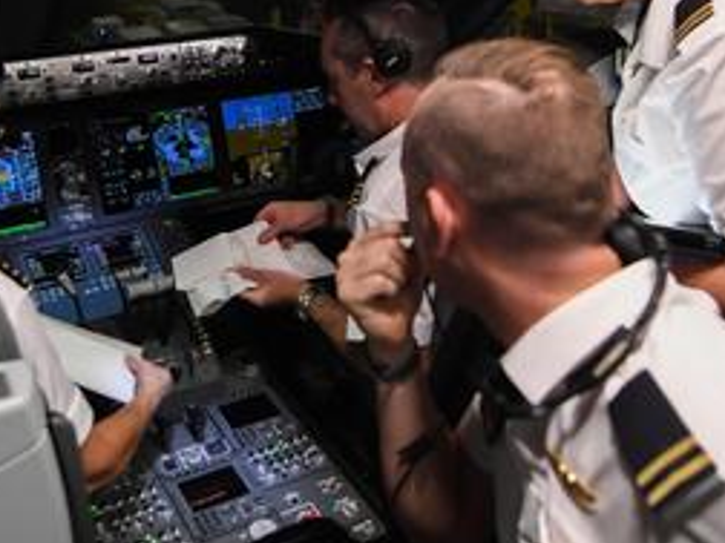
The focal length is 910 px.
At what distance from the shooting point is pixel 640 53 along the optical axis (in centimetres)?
176

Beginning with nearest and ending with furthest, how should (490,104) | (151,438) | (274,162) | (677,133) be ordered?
1. (490,104)
2. (677,133)
3. (151,438)
4. (274,162)

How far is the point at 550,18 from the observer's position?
12.3 ft

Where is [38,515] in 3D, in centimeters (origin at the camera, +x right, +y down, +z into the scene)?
(-40, 30, 110)

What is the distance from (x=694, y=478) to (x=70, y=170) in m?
1.83

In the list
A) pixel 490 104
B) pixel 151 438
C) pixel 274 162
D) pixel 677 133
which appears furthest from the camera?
pixel 274 162

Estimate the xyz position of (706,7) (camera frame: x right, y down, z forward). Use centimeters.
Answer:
(56, -44, 155)

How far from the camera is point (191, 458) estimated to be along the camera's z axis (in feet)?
6.85

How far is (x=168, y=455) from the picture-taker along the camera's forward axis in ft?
6.82

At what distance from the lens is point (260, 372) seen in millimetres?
2358

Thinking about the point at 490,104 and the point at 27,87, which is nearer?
the point at 490,104

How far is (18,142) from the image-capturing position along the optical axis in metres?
2.20

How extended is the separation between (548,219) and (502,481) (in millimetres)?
448

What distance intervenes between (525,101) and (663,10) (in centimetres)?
85

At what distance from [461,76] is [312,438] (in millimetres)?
1357

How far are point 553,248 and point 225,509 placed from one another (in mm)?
1245

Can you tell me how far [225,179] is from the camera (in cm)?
253

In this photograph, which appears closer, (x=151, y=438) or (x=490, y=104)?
(x=490, y=104)

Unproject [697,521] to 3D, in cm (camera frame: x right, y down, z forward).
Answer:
(30, 22, 87)

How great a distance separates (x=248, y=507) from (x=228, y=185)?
3.06 ft

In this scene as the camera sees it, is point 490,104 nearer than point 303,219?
Yes

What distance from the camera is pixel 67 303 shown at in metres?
2.25

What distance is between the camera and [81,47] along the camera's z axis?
7.51 feet
